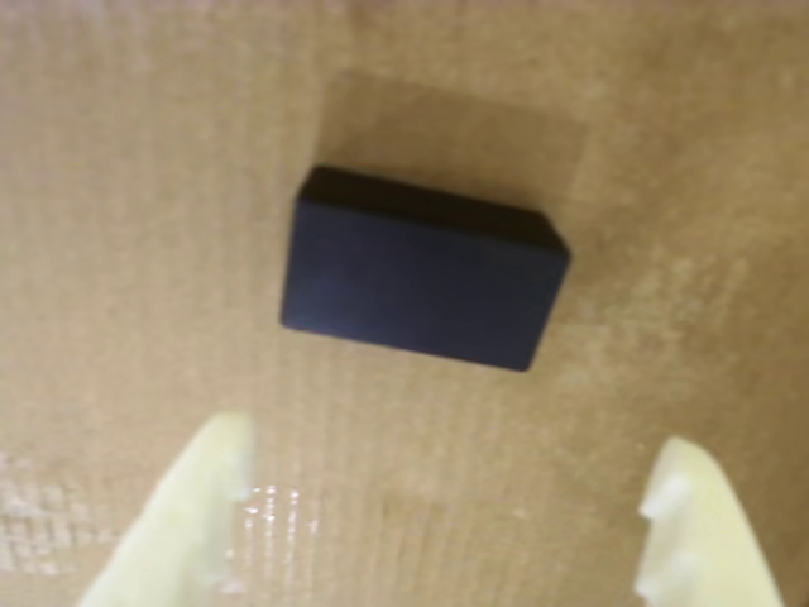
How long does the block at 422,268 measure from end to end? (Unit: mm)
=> 34
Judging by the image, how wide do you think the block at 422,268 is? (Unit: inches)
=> 0.8
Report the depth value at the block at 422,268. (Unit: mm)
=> 133
